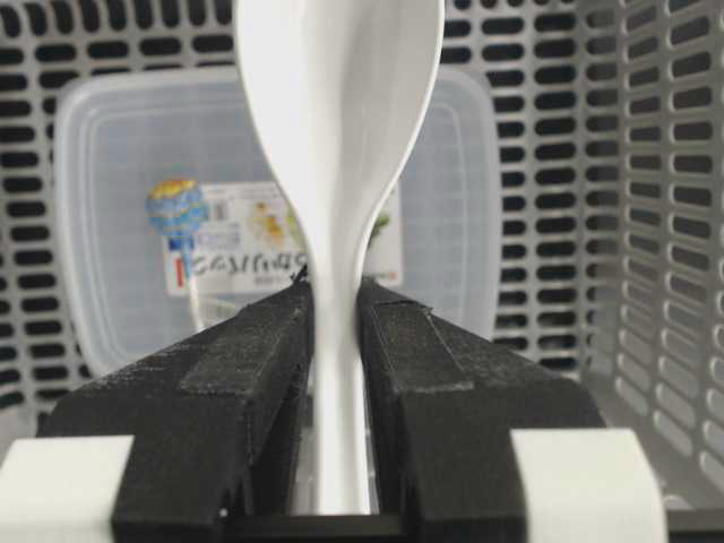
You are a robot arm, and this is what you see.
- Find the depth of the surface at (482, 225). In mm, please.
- 351 millimeters from the camera.
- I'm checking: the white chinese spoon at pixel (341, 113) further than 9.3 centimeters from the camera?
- Yes
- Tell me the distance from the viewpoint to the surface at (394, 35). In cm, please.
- Estimated at 17.0 centimeters.
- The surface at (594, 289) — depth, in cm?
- It's 44.0 centimeters away.
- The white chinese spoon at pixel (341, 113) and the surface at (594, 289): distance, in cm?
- Roughly 31.3 centimeters in a straight line.
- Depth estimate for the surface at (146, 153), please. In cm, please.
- 34.3 centimeters, roughly.
